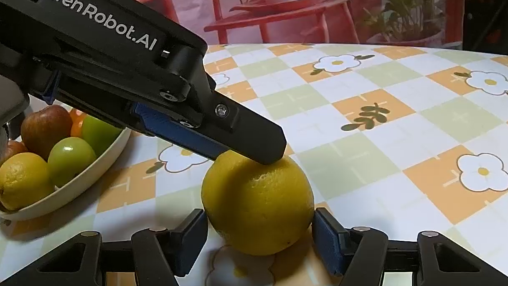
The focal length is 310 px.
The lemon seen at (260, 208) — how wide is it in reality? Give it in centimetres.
Width-wise, the lemon seen at (260, 208) comes in at 4.9 centimeters.
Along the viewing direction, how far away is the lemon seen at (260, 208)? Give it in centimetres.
From where the picture was taken, the lemon seen at (260, 208) is about 12.2 centimeters away.
